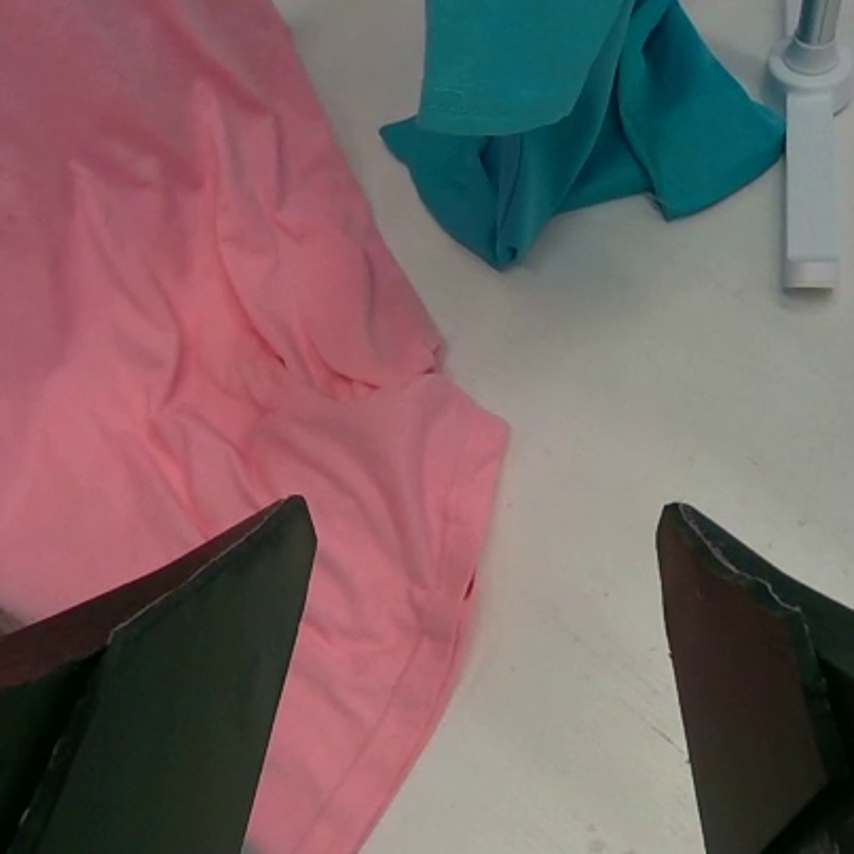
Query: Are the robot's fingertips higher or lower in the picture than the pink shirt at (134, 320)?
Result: The robot's fingertips are lower in the picture.
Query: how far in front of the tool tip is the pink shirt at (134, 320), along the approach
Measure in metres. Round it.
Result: Around 0.28 m forward.
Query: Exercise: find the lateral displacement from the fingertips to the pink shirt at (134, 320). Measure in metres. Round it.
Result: Maybe 0.23 m to the left.
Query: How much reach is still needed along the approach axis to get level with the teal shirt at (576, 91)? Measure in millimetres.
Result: 215 mm more.
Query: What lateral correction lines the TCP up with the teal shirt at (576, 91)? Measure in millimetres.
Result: Maybe 27 mm to the right.
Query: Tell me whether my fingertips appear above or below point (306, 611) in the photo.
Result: In the photo, the fingertips are above point (306, 611).
